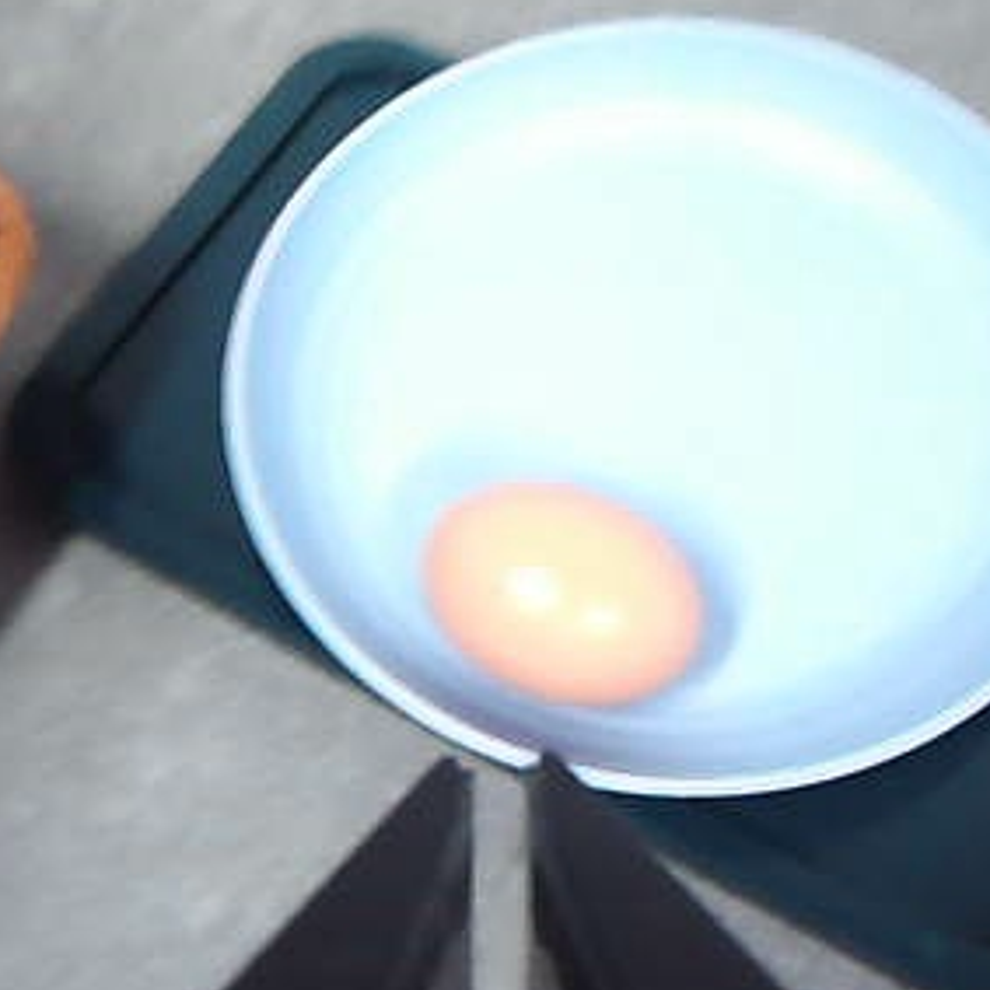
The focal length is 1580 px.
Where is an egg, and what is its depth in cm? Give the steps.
Location: (568, 592)
Endpoints: (434, 529), (690, 657)
Size in the image = √((690 - 434)² + (657 - 529)²) = 286 px
True size ≈ 5.8 cm
Distance from the camera = focal length × true size / size in the image = 1580 × 5.8 / 286 = 32.0 cm
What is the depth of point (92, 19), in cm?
44.7
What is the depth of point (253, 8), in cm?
44.9
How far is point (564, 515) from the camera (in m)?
0.317
